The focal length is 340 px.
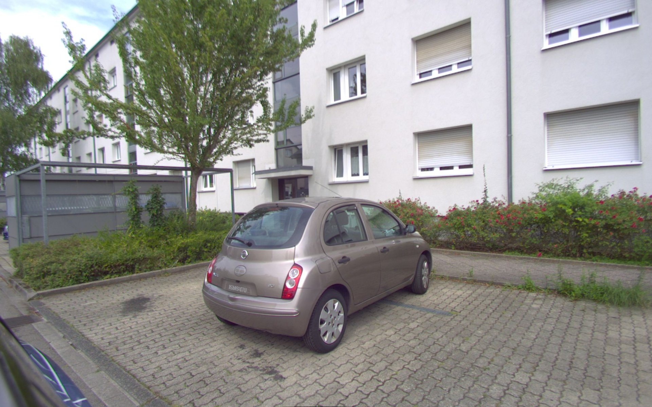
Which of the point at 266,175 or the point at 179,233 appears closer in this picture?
the point at 179,233

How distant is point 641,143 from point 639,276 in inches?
142

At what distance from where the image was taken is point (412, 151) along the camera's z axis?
409 inches

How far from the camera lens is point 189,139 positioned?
8334 millimetres

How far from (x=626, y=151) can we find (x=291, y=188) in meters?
11.5

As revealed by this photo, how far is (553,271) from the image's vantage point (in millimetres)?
5864

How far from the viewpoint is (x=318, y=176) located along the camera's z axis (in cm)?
1290

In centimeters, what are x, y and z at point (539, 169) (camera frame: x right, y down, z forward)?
(533, -78, 827)

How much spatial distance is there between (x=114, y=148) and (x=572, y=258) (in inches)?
1189

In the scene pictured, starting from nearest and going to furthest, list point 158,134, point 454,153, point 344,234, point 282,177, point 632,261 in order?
point 344,234
point 632,261
point 158,134
point 454,153
point 282,177

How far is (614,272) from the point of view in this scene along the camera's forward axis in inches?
222

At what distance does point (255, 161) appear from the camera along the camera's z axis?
15439 mm

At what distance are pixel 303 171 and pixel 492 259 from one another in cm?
732

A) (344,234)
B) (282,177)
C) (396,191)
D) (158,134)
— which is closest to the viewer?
(344,234)

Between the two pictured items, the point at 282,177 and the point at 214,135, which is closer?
the point at 214,135

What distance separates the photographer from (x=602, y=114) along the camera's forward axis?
766 cm

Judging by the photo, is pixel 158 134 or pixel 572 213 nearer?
pixel 572 213

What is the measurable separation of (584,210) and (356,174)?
23.1ft

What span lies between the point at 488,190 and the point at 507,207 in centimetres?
74

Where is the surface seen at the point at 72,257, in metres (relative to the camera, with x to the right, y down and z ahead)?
(-4.61, 1.00, 6.28)

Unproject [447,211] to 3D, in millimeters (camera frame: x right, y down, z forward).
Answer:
(3631, 242, 9745)

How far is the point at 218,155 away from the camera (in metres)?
8.52

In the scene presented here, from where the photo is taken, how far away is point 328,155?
41.3ft
